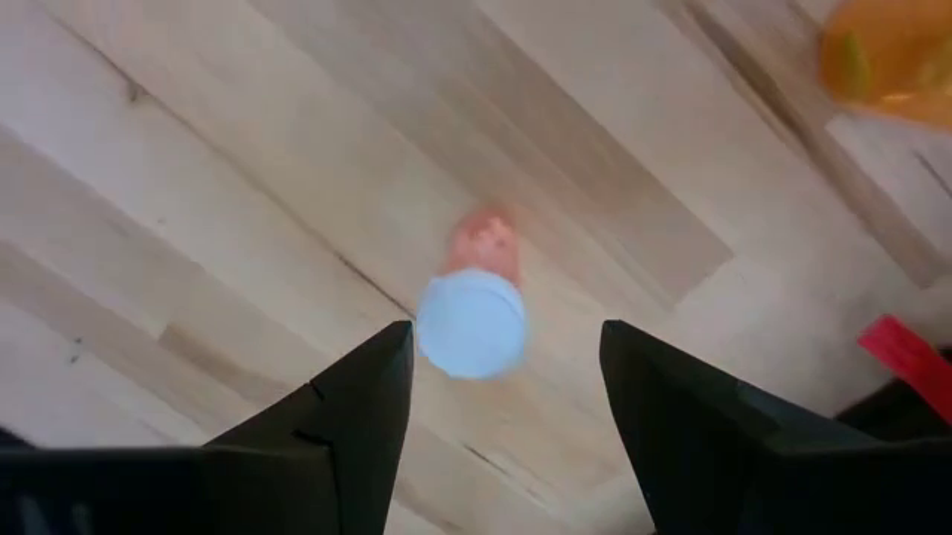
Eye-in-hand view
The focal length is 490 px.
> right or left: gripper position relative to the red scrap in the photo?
left
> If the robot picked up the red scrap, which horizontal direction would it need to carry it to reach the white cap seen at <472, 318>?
left
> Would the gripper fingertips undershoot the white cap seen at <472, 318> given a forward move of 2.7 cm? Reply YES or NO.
NO
